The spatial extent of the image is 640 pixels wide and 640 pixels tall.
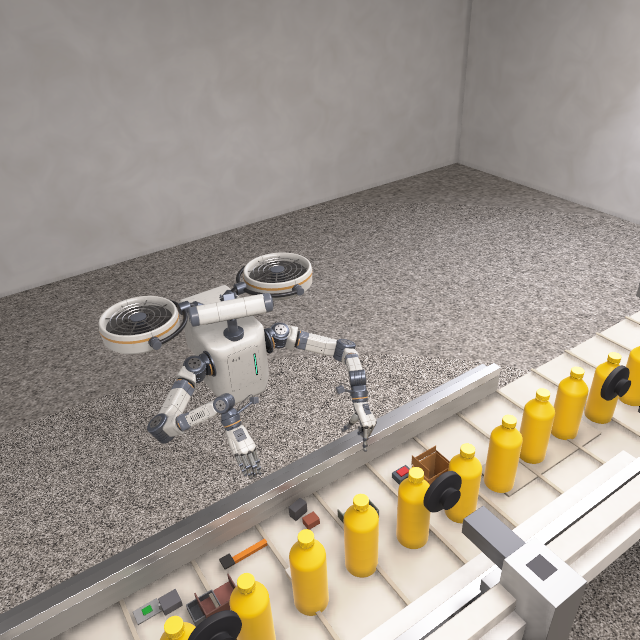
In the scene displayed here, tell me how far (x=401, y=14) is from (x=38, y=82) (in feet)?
12.317

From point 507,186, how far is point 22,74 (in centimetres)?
512.9

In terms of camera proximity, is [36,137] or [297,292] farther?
[36,137]

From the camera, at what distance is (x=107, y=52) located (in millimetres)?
4858

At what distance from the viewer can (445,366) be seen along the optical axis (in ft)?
13.590

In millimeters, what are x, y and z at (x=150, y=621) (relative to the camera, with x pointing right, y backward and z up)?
(-525, -1819, -933)

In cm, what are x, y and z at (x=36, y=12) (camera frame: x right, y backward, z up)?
(-215.5, -446.7, 233.7)

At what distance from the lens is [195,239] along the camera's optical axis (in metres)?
6.072

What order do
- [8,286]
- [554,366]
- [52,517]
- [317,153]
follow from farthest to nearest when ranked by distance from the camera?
[317,153], [8,286], [52,517], [554,366]

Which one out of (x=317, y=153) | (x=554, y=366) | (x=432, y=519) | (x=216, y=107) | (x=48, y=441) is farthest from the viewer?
(x=317, y=153)

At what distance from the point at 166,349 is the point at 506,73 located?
16.226ft

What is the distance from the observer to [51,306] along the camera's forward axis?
16.649 feet

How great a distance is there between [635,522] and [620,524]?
4.7 centimetres

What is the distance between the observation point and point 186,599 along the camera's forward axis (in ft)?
6.152

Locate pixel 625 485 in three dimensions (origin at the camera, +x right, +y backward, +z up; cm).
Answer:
(97.4, -187.3, -52.7)

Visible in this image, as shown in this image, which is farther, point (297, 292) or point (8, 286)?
point (8, 286)

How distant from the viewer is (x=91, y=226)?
5413 millimetres

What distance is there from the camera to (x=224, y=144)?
5792 millimetres

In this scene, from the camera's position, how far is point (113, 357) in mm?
4406

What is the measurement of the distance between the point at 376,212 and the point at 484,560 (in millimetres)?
5059

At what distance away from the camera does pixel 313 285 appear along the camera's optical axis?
5183 mm

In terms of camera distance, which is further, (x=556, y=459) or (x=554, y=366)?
(x=554, y=366)

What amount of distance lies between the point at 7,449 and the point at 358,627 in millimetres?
2775
